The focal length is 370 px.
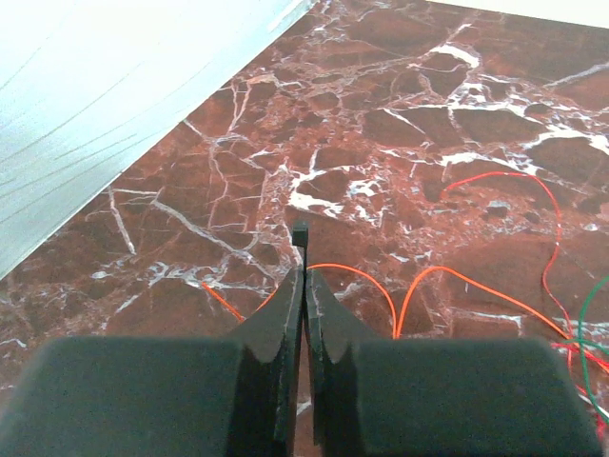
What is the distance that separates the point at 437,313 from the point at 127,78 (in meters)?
0.399

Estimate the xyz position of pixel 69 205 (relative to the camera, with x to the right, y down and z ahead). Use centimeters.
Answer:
(-23.9, -2.5, 37.4)

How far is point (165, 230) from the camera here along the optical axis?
0.336m

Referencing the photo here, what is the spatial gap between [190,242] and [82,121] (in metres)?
0.193

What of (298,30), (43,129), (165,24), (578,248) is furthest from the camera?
(298,30)

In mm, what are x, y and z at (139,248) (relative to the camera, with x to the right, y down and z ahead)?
(-147, 16, 328)

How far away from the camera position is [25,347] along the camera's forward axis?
0.284m

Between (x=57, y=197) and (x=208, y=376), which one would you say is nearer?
(x=208, y=376)

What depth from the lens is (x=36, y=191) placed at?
375 mm

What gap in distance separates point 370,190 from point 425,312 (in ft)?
0.400

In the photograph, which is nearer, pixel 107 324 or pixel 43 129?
pixel 107 324

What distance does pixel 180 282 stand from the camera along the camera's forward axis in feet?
0.996

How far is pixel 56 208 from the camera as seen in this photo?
1.222ft

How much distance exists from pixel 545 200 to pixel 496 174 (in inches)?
1.80

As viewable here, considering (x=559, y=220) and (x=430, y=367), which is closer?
(x=430, y=367)

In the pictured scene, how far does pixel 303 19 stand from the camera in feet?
1.770

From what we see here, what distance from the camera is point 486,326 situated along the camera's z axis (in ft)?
0.845

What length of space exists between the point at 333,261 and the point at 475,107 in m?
0.239

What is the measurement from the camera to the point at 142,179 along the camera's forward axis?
1.239 ft

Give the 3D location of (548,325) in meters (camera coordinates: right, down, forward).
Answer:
(0.167, 0.066, 0.254)

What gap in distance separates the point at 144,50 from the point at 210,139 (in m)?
0.131

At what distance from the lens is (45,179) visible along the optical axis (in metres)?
0.378

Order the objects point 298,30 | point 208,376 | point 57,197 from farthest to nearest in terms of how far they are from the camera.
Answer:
point 298,30
point 57,197
point 208,376
